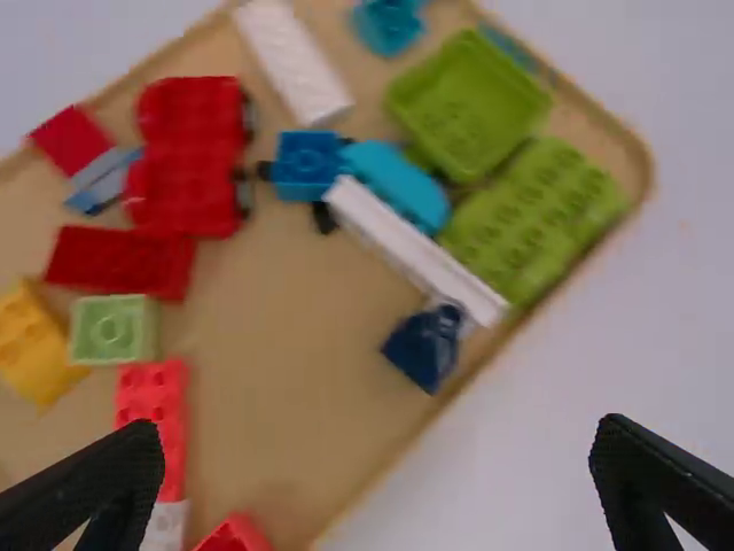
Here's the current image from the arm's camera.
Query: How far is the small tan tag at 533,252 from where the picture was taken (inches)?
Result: Not in this picture
Query: Give the pixel coordinates of a long white block.
Result: 408,242
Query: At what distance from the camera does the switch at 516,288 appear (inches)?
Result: Switch not visible
Query: How far are the yellow block at 32,344 and the spot at pixel 201,482 from each other (inches)?
Result: 4.1in
